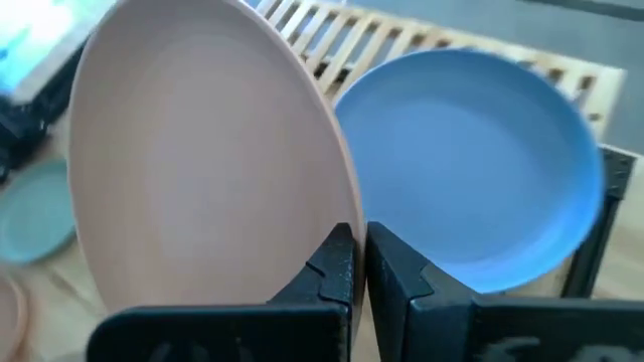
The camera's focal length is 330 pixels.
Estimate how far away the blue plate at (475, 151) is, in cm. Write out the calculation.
Actual span: about 19.9 cm
Edge pixels: (356, 82), (584, 235)
Span in pixels = sqrt((584 - 356)^2 + (235 - 82)^2) = 275 px
Depth = focal length * actual span / span in pixels = 330 * 19.9 / 275 = 23.9 cm
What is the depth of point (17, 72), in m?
0.76
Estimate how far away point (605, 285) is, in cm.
36.9
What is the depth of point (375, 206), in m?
0.27
